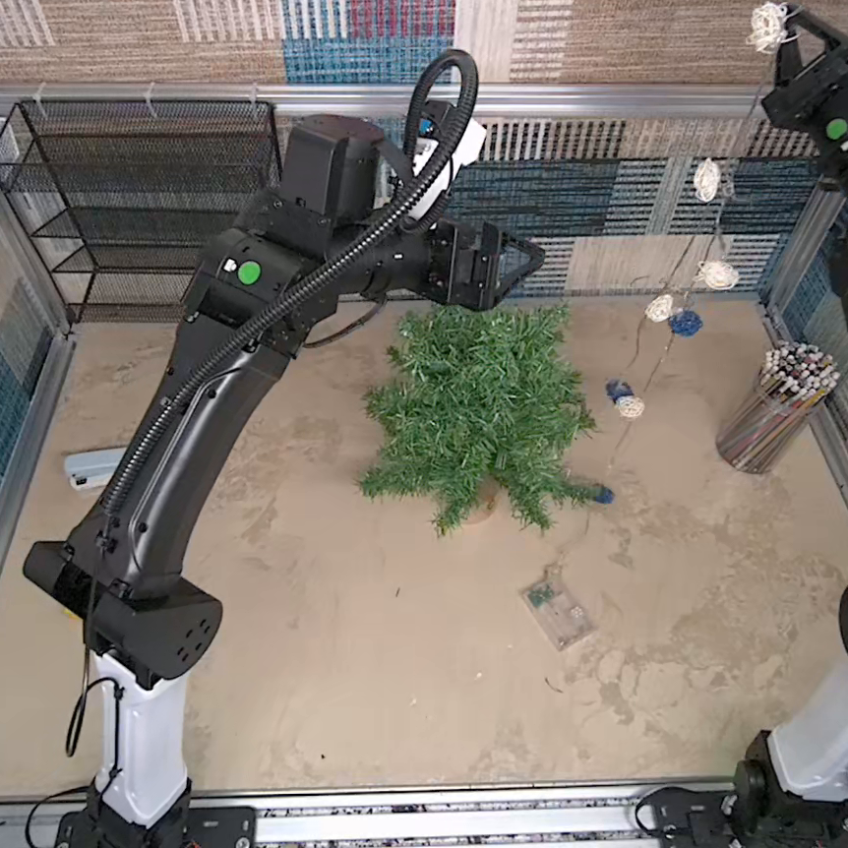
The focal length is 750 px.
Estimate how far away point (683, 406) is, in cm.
111.3
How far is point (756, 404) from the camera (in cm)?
95.1
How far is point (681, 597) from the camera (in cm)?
90.8
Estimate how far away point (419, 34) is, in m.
0.924
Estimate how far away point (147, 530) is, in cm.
46.4
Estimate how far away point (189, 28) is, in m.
0.908
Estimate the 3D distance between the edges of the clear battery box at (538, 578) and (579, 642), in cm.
8.5
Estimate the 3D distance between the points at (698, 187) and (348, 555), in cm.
59.0
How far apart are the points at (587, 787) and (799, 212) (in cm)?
88.1
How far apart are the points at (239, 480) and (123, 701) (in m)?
0.481
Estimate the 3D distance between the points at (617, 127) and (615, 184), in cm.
10.0
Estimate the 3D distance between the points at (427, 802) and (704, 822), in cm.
28.1
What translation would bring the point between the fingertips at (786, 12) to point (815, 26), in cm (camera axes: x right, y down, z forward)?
0.9, 2.4, -2.7
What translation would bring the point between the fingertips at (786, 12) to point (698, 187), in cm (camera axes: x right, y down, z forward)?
-5.3, 13.5, 5.1
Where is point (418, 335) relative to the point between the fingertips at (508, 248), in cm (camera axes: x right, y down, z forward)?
-7.4, 7.0, 12.5
